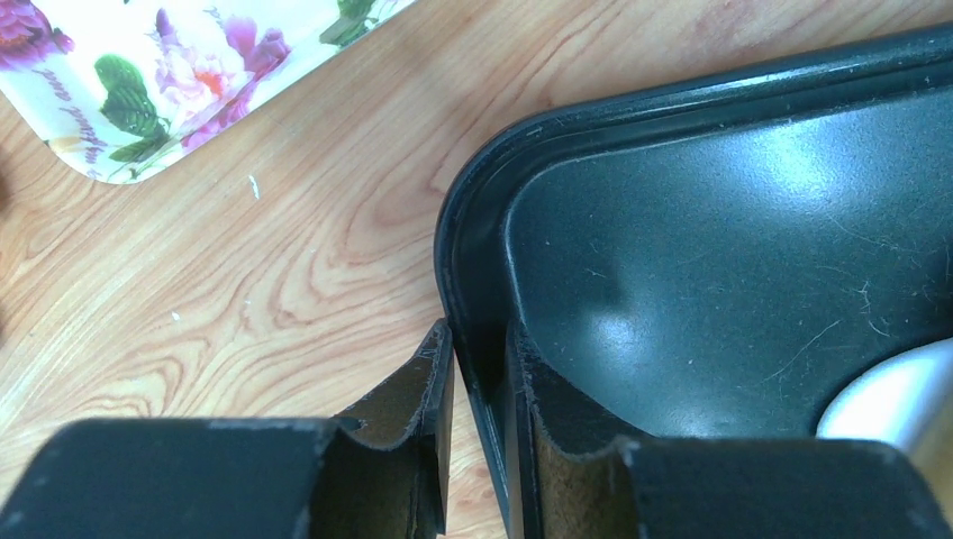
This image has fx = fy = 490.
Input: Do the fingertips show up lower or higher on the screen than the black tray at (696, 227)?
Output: In the image, the fingertips appear lower than the black tray at (696, 227).
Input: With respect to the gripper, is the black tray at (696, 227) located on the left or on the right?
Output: Easy: right.
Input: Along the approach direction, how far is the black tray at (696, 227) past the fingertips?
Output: 1.7 centimetres along the approach axis.
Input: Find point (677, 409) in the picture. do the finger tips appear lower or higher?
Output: In the picture, the finger tips appear higher than point (677, 409).
